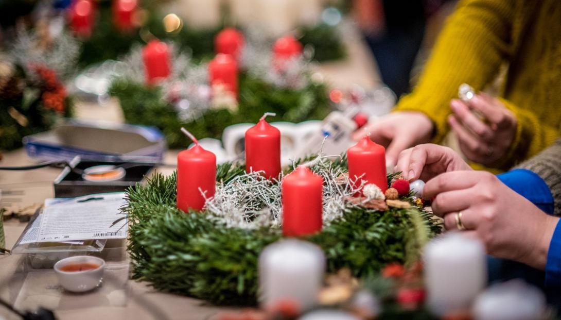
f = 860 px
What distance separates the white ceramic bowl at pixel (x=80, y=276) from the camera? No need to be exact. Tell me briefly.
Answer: Somewhere near 97 centimetres.
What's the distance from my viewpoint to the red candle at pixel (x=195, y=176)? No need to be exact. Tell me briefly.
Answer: Around 99 centimetres.
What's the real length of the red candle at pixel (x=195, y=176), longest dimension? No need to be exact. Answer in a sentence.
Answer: I'd guess 8 centimetres.
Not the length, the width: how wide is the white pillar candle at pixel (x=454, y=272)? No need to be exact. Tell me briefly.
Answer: The white pillar candle at pixel (x=454, y=272): about 6 centimetres.
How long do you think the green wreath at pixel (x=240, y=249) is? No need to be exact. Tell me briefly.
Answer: 34 centimetres end to end.
